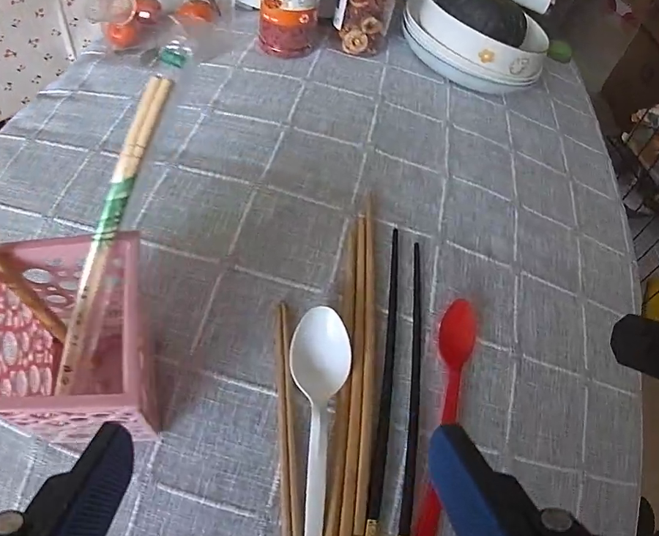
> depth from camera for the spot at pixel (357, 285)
around 29.4 cm
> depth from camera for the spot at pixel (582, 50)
around 129.0 cm
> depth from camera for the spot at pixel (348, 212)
around 33.1 cm
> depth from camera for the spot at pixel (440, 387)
around 27.3 cm
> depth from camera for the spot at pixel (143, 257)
around 27.9 cm
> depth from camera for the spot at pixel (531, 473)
around 25.4 cm
